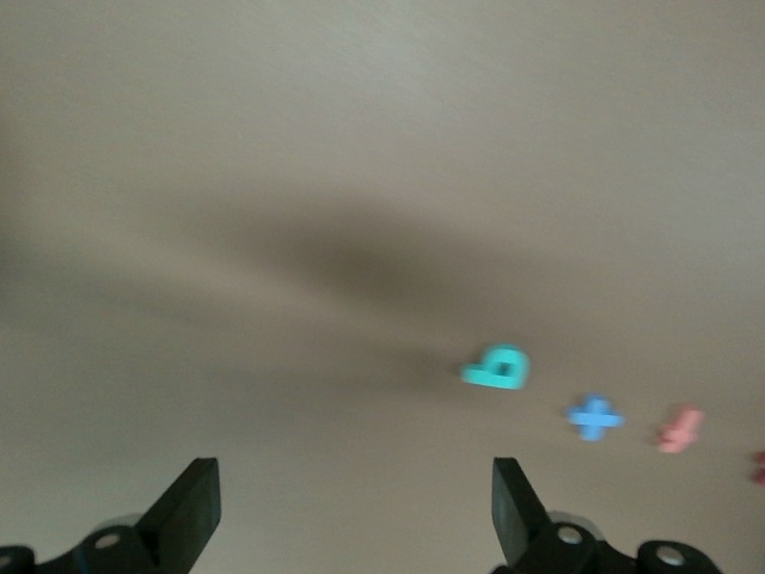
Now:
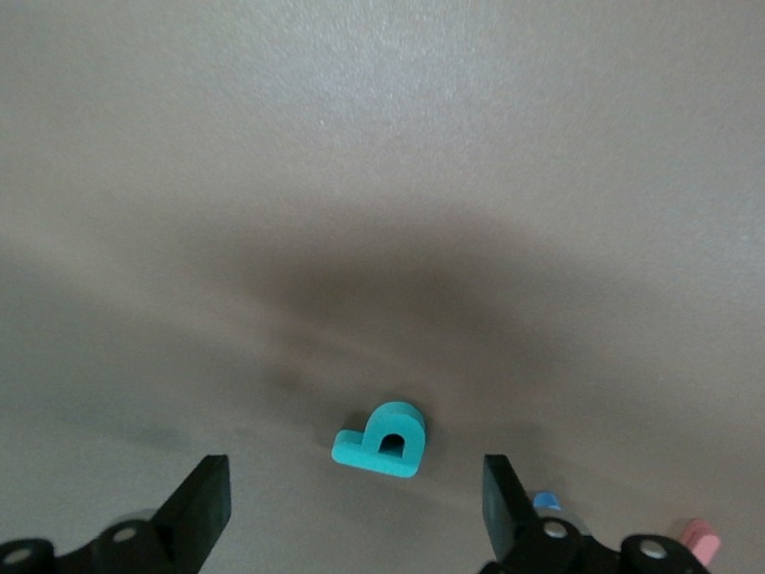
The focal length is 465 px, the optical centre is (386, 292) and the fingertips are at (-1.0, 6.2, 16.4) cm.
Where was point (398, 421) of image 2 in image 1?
[507, 355]
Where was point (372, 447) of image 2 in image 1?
[489, 372]
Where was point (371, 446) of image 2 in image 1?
[488, 371]
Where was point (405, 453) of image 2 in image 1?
[513, 374]
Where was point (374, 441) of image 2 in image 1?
[491, 368]
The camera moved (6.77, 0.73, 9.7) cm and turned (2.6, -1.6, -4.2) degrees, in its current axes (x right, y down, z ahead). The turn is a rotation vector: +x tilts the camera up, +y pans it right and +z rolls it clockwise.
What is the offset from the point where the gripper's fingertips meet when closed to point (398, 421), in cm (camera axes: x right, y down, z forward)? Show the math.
In image 1: (507, 355)
Lens distortion: small
Without the rotation = (507, 355) rotated by (-2.6, 1.6, 4.2) degrees = (516, 387)
Parallax in x = 516 - 398 = 118 px
Pixels from centre = 516 - 386 = 130 px
Depth = (focal length * move right - pixels from centre * move ahead) / parallax = (465 * 6.77 - 130 * 9.7) / 118 = (3148.05 - 1261) / 118 = 1887.05 / 118 = 16.0 cm
Right of the camera = (x - centre x) * depth / focal length = (398 - 386) * 16.0 / 465 = 0.4 cm
Down from the camera = (y - centre y) * depth / focal length = (421 - 292) * 16.0 / 465 = 4.4 cm
From the fingertips = (right, down, depth) - fingertips = (0.4, 4.4, 16.0) - (-1.0, 6.2, 16.4) = (1.4, -1.8, -0.4) cm
Between the fingers? maybe
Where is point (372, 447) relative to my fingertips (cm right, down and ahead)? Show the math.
In image 1: (489, 372)
Lens distortion: small
Without the rotation = (489, 372) rotated by (-2.6, 1.6, 4.2) degrees = (497, 402)
Parallax in x = 497 - 372 = 125 px
Pixels from centre = 497 - 386 = 111 px
Depth = (focal length * move right - pixels from centre * move ahead) / parallax = (465 * 6.77 - 111 * 9.7) / 125 = (3148.05 - 1076.7) / 125 = 2071.35 / 125 = 16.6 cm
Right of the camera = (x - centre x) * depth / focal length = (372 - 386) * 16.6 / 465 = -0.5 cm
Down from the camera = (y - centre y) * depth / focal length = (447 - 292) * 16.6 / 465 = 5.5 cm
From the fingertips = (right, down, depth) - fingertips = (-0.5, 5.5, 16.6) - (-1.0, 6.2, 16.4) = (0.5, -0.7, 0.2) cm
Between the fingers? yes
